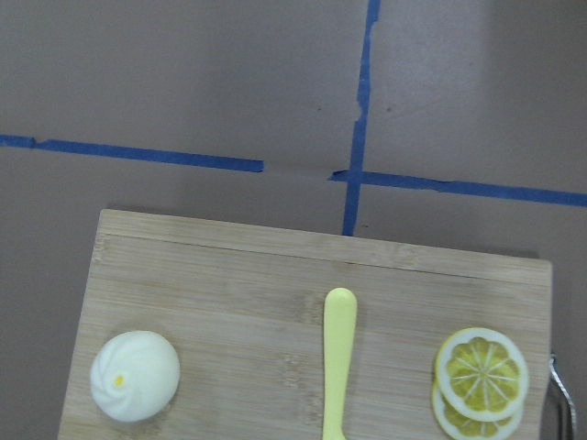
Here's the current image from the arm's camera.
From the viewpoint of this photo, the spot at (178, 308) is 0.304 meters away.
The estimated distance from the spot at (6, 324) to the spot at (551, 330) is 0.409 meters.
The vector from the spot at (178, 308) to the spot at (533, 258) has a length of 0.252 meters.
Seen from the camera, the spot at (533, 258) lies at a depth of 0.294 meters.
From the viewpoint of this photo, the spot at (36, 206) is 0.343 meters away.
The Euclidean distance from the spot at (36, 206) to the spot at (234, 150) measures 0.168 meters.
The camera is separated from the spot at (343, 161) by 0.329 meters.
